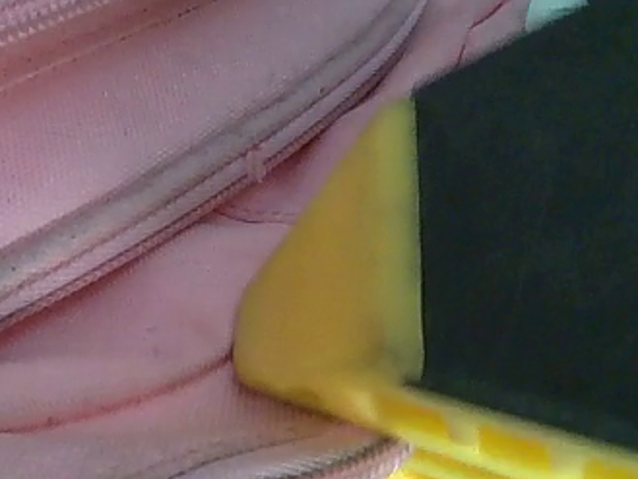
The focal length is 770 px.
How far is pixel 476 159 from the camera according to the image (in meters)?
0.080

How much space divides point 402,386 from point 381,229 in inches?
0.66

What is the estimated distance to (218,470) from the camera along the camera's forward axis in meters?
0.081

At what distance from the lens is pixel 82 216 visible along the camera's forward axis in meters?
0.094

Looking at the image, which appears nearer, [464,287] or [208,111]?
[464,287]

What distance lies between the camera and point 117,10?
0.099 meters

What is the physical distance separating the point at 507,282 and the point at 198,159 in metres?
0.049

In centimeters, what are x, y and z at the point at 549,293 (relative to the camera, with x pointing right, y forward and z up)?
(2.0, 7.2, -0.5)

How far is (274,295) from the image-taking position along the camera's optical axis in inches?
3.72

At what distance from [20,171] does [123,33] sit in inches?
0.97

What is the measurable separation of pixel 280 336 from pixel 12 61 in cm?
4.6

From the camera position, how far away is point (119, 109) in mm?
101

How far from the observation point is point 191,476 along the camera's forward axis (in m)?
0.080

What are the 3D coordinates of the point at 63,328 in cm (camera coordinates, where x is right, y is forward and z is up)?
(-3.2, 9.1, -1.1)

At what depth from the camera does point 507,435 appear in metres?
0.075

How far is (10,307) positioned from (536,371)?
5.8 centimetres

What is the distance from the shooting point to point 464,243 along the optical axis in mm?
78

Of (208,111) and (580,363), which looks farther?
(208,111)

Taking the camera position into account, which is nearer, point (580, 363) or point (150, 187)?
point (580, 363)

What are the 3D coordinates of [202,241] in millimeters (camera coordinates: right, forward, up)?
(-16, 106, 0)
